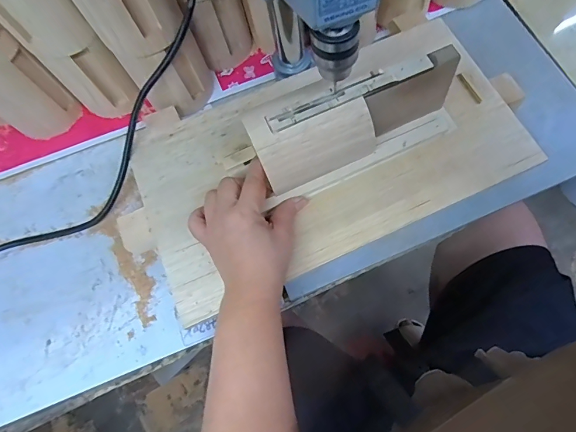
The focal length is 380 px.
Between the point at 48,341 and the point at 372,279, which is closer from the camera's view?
the point at 48,341

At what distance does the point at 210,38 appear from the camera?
17.25 inches

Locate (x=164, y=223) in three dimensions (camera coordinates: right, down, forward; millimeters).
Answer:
(-123, 8, 395)

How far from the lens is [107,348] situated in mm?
386

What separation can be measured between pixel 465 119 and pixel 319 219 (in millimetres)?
187

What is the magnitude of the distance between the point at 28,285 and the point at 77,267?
0.170ft

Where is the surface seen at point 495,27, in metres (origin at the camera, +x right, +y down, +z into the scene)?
(0.266, -0.241, 0.462)

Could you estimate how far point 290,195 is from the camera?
1.214ft

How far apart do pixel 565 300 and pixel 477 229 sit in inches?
5.57

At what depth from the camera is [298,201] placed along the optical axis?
362 millimetres

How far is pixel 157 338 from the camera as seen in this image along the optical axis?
382 mm

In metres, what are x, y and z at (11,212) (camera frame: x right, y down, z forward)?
(-0.306, -0.004, 0.456)

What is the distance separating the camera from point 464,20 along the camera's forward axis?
470 mm

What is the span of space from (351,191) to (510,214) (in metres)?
0.292

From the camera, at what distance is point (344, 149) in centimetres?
32.2

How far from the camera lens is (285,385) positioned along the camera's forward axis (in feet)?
0.954

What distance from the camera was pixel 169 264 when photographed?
0.375 m

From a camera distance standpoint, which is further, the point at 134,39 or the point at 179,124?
the point at 179,124

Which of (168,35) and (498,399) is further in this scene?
(168,35)

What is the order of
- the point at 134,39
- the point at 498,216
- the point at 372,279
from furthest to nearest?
the point at 372,279
the point at 498,216
the point at 134,39

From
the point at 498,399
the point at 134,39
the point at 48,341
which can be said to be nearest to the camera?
the point at 498,399

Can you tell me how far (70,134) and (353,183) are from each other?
0.345 m

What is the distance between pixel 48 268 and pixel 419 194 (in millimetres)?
392
